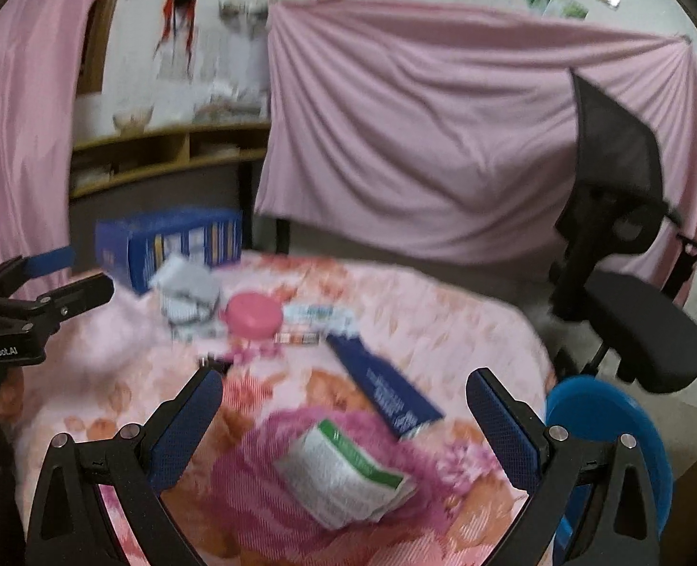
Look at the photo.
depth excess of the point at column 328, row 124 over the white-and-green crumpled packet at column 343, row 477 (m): 0.90
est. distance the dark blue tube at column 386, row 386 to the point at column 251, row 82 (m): 1.59
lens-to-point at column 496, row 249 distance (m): 0.94
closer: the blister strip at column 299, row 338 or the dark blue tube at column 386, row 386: dark blue tube
